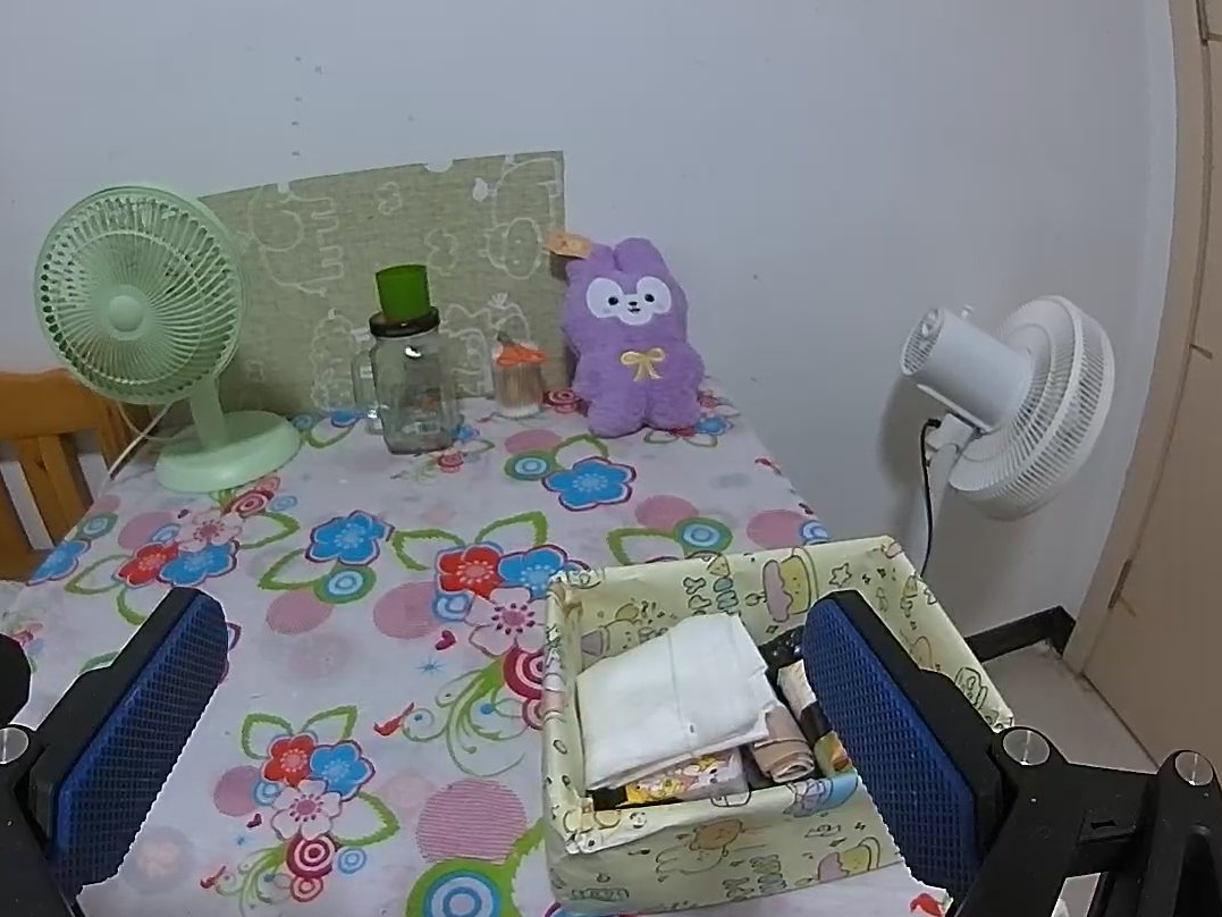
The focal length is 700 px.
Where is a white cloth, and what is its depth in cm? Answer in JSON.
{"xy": [691, 691], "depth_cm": 28.7}
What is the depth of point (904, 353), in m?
0.782
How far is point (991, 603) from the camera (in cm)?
109.7
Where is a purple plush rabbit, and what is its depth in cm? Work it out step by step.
Pixel: (622, 308)
Edge pixels: (576, 350), (686, 327)
Size in the image = √((686 - 576)² + (350 - 327)²) = 112 px
Real size ≈ 12.0 cm
Distance = focal length × real size / size in the image = 700 × 12.0 / 112 = 75.0 cm
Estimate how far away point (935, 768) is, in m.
0.065
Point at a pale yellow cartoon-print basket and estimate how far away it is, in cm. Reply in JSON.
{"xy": [673, 856], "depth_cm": 22.2}
